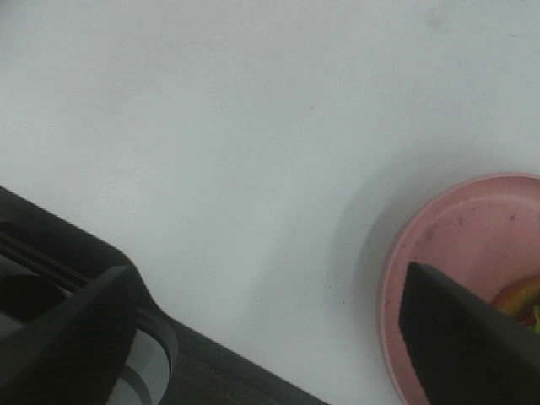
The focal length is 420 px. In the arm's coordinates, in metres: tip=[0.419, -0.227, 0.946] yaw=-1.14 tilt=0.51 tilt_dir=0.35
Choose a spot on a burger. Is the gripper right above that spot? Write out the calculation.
Burger: pixel (525, 302)
Where the gripper would land: (251, 264)
Gap right in the picture ≈ 0.195 m
Gap up in the picture ≈ -0.024 m
Picture right, in the arm's axes = (cos(yaw), sin(yaw)) = (cos(-1.14), sin(-1.14)) = (0.418, -0.909)
Picture up, in the arm's axes = (-sin(yaw), cos(yaw)) = (0.909, 0.418)
Move = gap right × picture right + gap up × picture up = 0.195 × (0.418, -0.909) + (-0.024) × (0.909, 0.418) = (0.060, -0.187) m
New position = tip + move = (0.419, -0.227) + (0.060, -0.187) = (0.479, -0.414) m
Length of the move = √(0.060² + (-0.187)²) = 0.196 m
Lined up (within 0.02 m)? 0.196 ≥ 0.02, so no
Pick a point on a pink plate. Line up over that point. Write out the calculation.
Pink plate: pixel (439, 254)
Where the gripper would land: (251, 264)
Gap right in the picture ≈ 0.136 m
Gap up in the picture ≈ 0.009 m
Picture right, in the arm's axes = (cos(yaw), sin(yaw)) = (cos(-1.14), sin(-1.14)) = (0.418, -0.909)
Picture up, in the arm's axes = (-sin(yaw), cos(yaw)) = (0.909, 0.418)
Move = gap right × picture right + gap up × picture up = 0.136 × (0.418, -0.909) + 0.009 × (0.909, 0.418) = (0.065, -0.120) m
New position = tip + move = (0.419, -0.227) + (0.065, -0.120) = (0.484, -0.347) m
Length of the move = √(0.065² + (-0.120)²) = 0.136 m
Lined up before moving (within 0.02 m)? 0.136 ≥ 0.02, so no
